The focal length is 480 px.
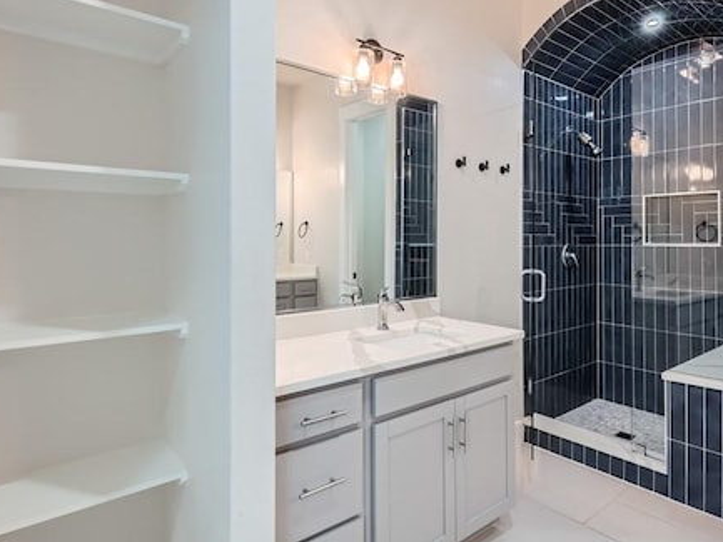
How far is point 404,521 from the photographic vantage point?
1.72 meters

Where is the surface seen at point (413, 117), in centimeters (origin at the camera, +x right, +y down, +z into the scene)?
(27, -78, 236)

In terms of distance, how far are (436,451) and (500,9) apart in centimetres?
251

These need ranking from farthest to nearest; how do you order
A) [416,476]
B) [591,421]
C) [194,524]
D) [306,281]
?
[591,421] > [306,281] > [416,476] > [194,524]

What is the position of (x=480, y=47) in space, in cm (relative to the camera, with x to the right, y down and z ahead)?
(68, -129, 263)

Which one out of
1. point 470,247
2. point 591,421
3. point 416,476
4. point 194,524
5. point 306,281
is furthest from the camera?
point 591,421

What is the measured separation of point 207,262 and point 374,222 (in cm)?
115

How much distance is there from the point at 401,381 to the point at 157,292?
0.84 metres

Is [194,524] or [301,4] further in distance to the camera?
[301,4]

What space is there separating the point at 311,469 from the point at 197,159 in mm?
960

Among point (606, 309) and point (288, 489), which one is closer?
point (288, 489)

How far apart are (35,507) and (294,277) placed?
1.09 m

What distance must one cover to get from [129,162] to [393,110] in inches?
48.7

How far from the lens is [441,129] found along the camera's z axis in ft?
8.07

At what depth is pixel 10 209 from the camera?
1347 millimetres

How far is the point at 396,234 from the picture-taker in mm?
2342

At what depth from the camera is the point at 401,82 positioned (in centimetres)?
222

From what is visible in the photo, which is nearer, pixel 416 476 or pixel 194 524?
pixel 194 524

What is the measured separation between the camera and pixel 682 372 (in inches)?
90.1

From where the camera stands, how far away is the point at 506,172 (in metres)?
2.79

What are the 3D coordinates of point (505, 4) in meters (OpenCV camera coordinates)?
(0.88, -1.64, 2.77)

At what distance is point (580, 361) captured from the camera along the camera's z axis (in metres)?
3.43

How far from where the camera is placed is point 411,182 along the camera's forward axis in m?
2.37
